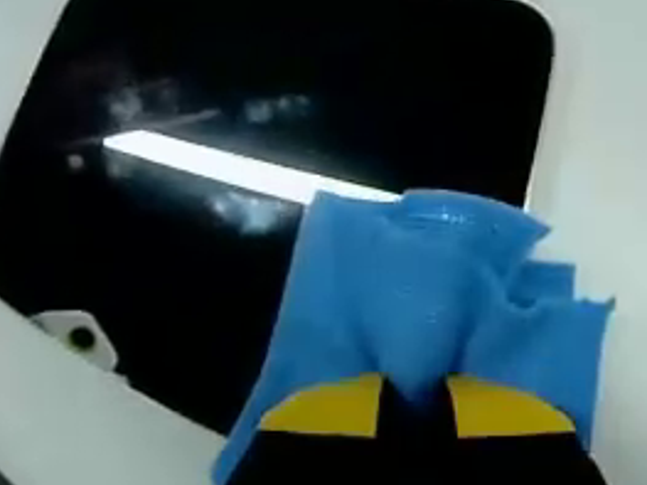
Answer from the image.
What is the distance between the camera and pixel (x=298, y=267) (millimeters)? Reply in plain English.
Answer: From the viewpoint of this photo, pixel (x=298, y=267) is 135 mm away.
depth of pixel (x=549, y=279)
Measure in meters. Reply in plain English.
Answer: Seen from the camera, pixel (x=549, y=279) lies at a depth of 0.115 m.
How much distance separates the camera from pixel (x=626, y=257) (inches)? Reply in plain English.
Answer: The distance from the camera to pixel (x=626, y=257) is 5.1 in.
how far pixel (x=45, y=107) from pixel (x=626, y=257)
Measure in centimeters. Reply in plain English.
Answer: The distance separating pixel (x=45, y=107) and pixel (x=626, y=257) is roughly 24.0 cm.
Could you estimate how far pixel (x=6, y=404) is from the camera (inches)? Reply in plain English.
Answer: The depth of pixel (x=6, y=404) is 7.7 in.
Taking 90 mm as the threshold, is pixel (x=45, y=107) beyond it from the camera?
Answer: yes
